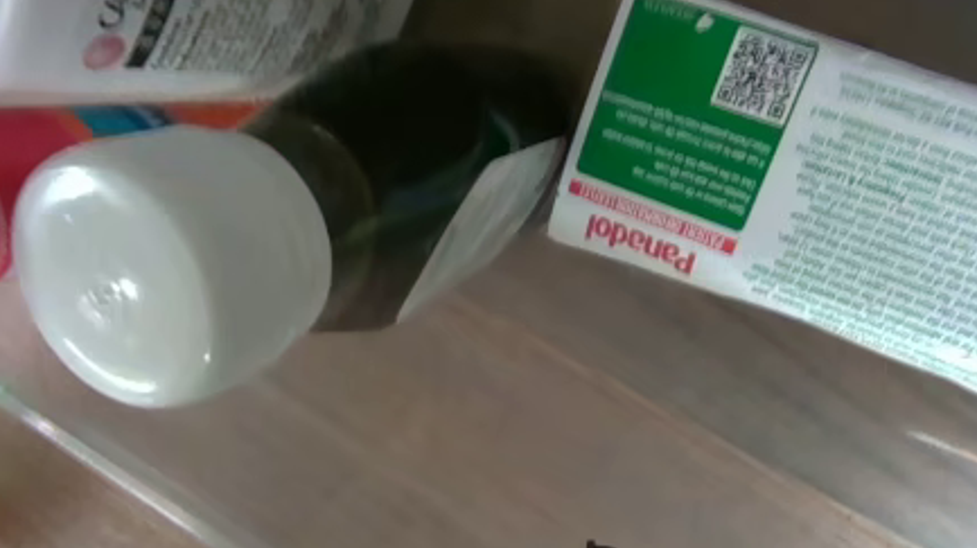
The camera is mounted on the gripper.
**Question:** how far is the white bottle label at 233,1 from the white cap at 172,242 in real life
**Answer:** roughly 6.4cm

**Question:** How far should the jaws open to grab the white cap at 172,242?
**Answer:** roughly 3.6cm

**Question:** Identify whichever of the white bottle label at 233,1 and the white cap at 172,242 lies farther from the camera.
**Answer:** the white bottle label

